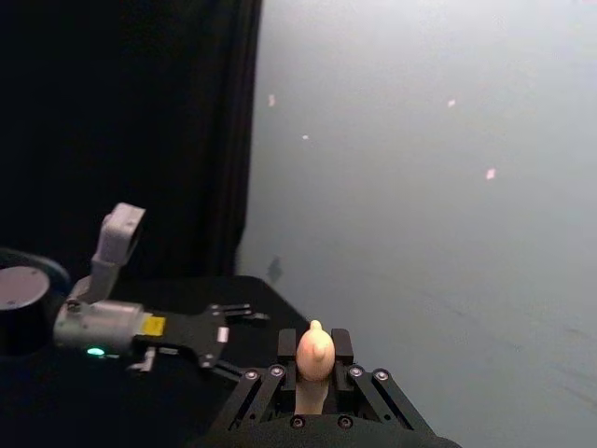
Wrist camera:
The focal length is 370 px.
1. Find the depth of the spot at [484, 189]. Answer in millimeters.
Approximately 449mm.
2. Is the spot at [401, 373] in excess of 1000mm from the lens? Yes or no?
No
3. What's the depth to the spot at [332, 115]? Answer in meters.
Depth: 0.712m.
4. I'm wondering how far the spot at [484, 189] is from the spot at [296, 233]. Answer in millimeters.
About 445mm apart.
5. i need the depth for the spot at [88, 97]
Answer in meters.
0.828m.
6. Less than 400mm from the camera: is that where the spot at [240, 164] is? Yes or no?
No
